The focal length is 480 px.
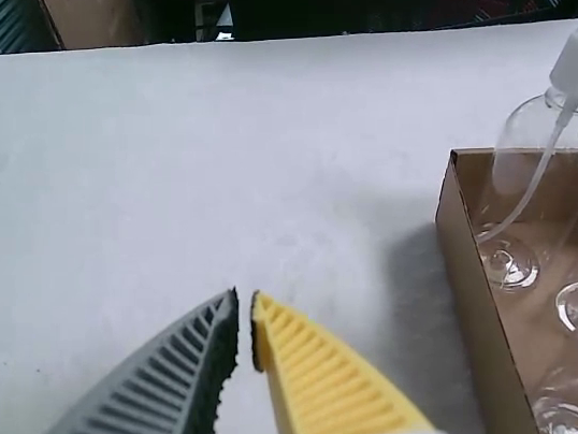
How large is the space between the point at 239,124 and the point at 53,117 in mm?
151

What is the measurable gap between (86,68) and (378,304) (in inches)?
13.45

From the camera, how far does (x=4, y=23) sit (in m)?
0.955

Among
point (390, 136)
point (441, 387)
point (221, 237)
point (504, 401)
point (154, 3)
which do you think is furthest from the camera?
point (154, 3)

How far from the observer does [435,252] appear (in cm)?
27.0

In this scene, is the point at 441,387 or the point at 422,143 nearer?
the point at 441,387

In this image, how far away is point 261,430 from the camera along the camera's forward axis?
0.210m

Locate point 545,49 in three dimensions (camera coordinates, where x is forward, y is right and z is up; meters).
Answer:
(0.405, 0.211, 0.138)

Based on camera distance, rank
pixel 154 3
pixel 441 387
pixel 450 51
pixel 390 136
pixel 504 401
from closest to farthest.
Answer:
pixel 504 401, pixel 441 387, pixel 390 136, pixel 450 51, pixel 154 3

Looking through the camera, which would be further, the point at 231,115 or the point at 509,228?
the point at 231,115

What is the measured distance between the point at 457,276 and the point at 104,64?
356mm

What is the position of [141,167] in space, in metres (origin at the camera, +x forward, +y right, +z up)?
(0.333, -0.103, 0.035)

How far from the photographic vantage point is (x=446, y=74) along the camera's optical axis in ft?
1.279

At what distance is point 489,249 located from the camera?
258 millimetres

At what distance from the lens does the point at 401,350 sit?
23.2 centimetres

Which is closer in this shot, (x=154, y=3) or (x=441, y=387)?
(x=441, y=387)

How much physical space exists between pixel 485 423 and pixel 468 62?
294 mm

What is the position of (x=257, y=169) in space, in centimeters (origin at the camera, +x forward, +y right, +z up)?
(32.5, -2.1, 3.2)

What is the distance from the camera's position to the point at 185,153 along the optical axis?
34.1cm

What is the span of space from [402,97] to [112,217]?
9.04 inches

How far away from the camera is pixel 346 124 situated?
0.354 m

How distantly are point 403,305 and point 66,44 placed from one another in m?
0.940

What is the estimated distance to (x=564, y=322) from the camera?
23.9cm
